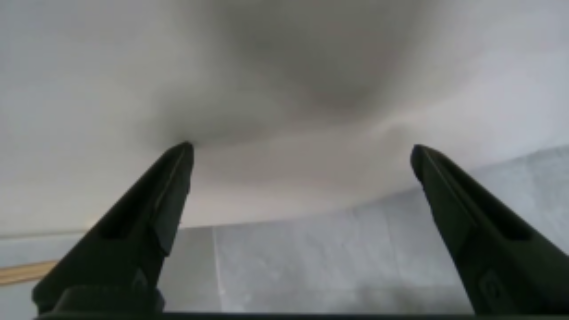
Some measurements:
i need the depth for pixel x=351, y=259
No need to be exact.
69 cm.
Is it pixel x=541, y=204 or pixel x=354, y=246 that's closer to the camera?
Pixel x=541, y=204.
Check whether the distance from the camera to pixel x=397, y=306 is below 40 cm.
No.
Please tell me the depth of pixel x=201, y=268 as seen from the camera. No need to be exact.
85 cm.
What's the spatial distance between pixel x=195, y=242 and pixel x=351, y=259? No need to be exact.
46 cm.
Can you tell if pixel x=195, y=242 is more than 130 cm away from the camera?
No.
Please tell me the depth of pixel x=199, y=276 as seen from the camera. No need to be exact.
84 cm.
